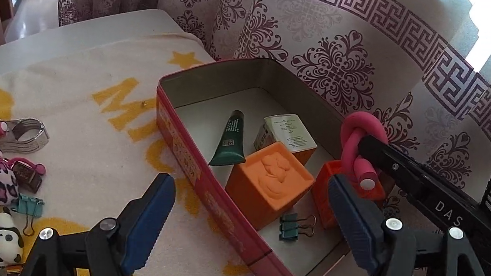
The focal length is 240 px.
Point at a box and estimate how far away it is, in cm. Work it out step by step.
Pixel: (284, 128)
Edges: (261, 127), (316, 145)
Size in the image = sqrt((316 - 261)**2 + (145 - 127)**2) = 58 px
Real size ~ 6.3 cm
Depth = focal length * real size / size in the image = 240 * 6.3 / 58 = 26.1 cm
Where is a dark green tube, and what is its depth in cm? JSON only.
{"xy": [229, 153], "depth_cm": 18.7}
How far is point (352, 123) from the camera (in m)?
0.193
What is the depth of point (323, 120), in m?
0.300
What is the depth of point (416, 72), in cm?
23.8
